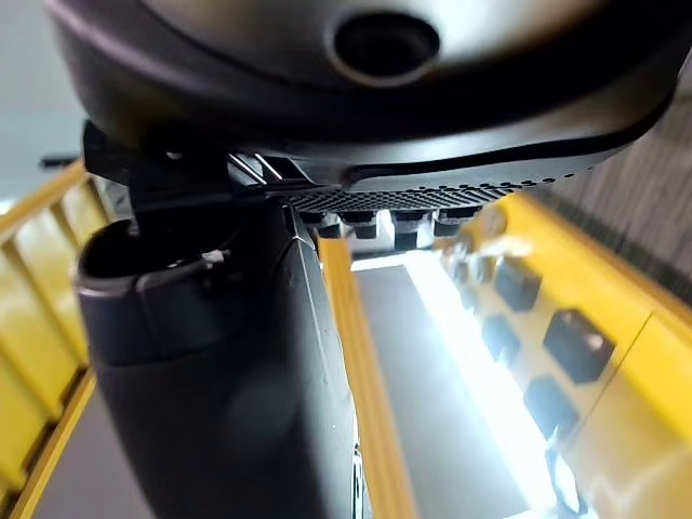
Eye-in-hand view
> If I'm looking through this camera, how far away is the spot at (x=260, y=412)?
6.1 cm
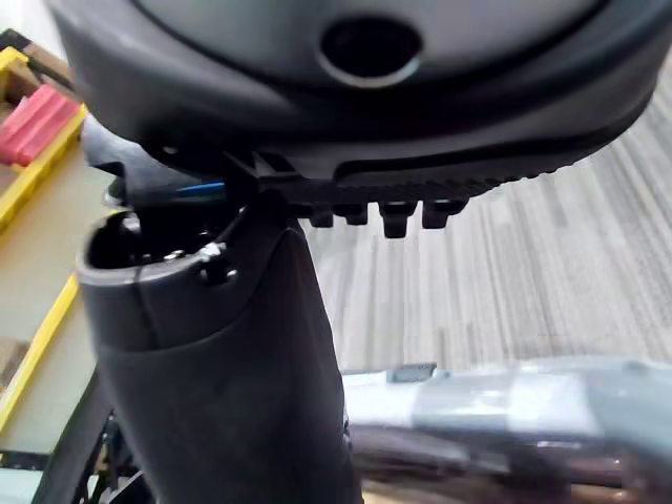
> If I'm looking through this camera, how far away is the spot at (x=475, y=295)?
77.0 cm
